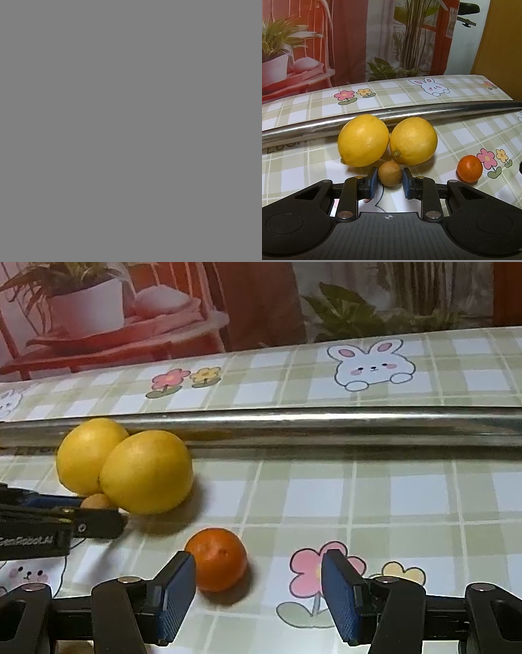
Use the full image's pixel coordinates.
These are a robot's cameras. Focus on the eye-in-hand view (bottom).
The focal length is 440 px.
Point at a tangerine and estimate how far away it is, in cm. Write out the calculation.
Position in the image: (216, 559)
Opposite edges: (207, 528), (229, 590)
Apparent size = sqrt((229 - 207)^2 + (590 - 528)^2) = 66 px
Actual size ≈ 3.5 cm
Distance from the camera = focal length * actual size / apparent size = 440 * 3.5 / 66 = 23.3 cm
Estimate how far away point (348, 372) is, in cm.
37.4
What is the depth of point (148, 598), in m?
0.10
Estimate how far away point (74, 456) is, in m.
0.29
